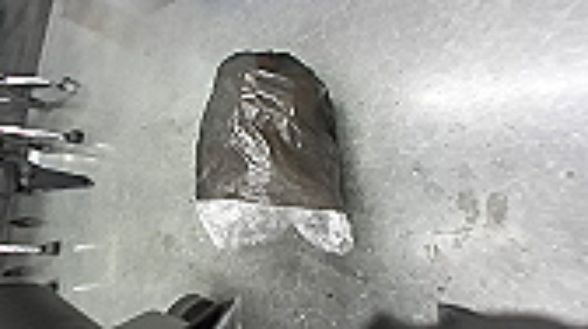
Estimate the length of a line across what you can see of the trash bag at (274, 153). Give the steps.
Real size ≈ 31.4 cm
Opposite edges: (274, 54), (274, 236)
Apparent size = 236 - 54 = 182 px
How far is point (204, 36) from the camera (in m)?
1.01
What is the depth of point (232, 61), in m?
0.57
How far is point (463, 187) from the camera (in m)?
0.50
